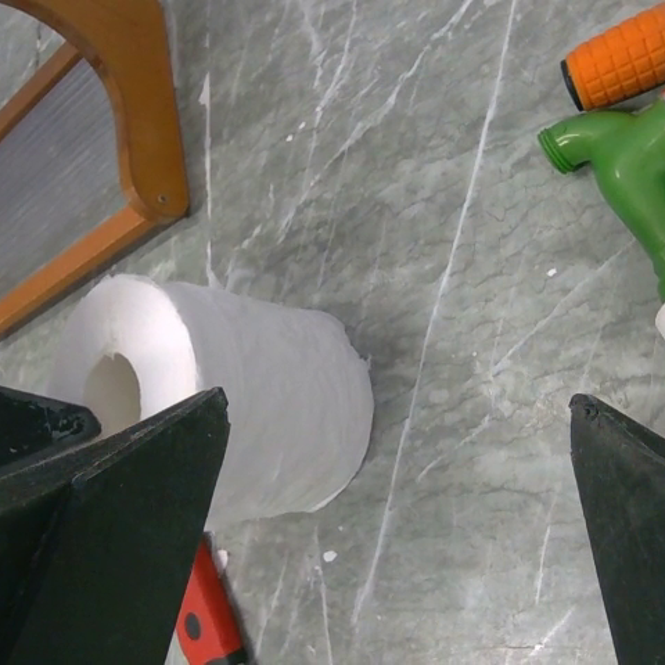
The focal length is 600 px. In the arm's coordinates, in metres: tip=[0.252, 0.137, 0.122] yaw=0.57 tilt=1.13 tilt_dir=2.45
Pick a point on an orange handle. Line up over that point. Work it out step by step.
Orange handle: pixel (619, 65)
Where the gripper would land: (559, 415)
Offset right in the picture ≈ 0.039 m
Offset up in the picture ≈ 0.127 m
Picture right, in the arm's axes = (cos(yaw), sin(yaw)) = (cos(0.57), sin(0.57)) = (0.842, 0.540)
Picture up, in the arm's axes = (-sin(yaw), cos(yaw)) = (-0.540, 0.842)
Move = offset right * picture right + offset up * picture up = 0.039 * (0.842, 0.540) + 0.127 * (-0.540, 0.842) = (-0.036, 0.128) m
Target = tip + move = (0.252, 0.137) + (-0.036, 0.128) = (0.216, 0.265) m
Distance to move = sqrt((-0.036)^2 + 0.128^2) = 0.133 m
Already lined up (within 0.02 m)? 0.133 >= 0.02, so no
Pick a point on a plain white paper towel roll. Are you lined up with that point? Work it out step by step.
Plain white paper towel roll: pixel (162, 340)
Where the gripper would land: (559, 415)
Offset right in the picture ≈ -0.108 m
Offset up in the picture ≈ 0.026 m
Picture right, in the arm's axes = (cos(yaw), sin(yaw)) = (cos(0.57), sin(0.57)) = (0.842, 0.540)
Picture up, in the arm's axes = (-sin(yaw), cos(yaw)) = (-0.540, 0.842)
Move = offset right * picture right + offset up * picture up = -0.108 * (0.842, 0.540) + 0.026 * (-0.540, 0.842) = (-0.105, -0.036) m
Target = tip + move = (0.252, 0.137) + (-0.105, -0.036) = (0.147, 0.101) m
Distance to move = sqrt((-0.105)^2 + (-0.036)^2) = 0.111 m
Lined up (within 0.02 m)? 0.111 >= 0.02, so no
